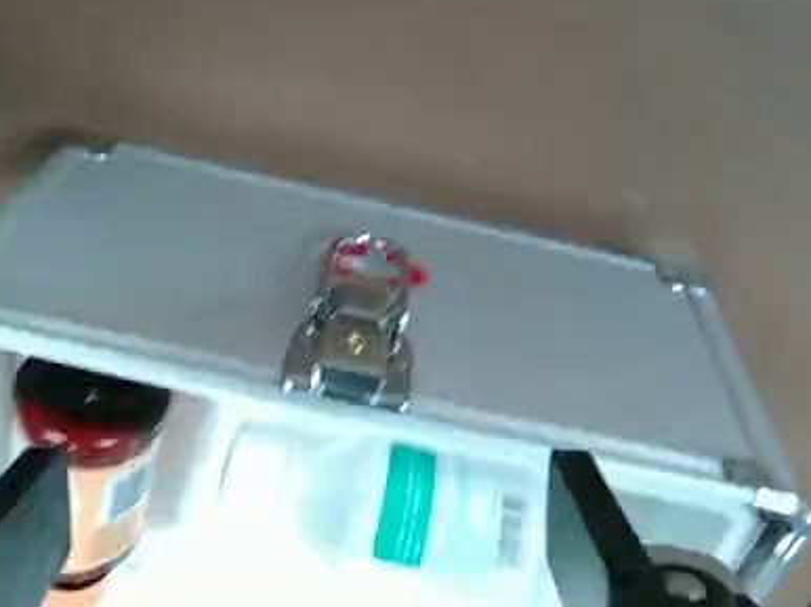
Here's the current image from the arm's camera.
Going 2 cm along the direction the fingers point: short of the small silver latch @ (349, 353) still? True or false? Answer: True.
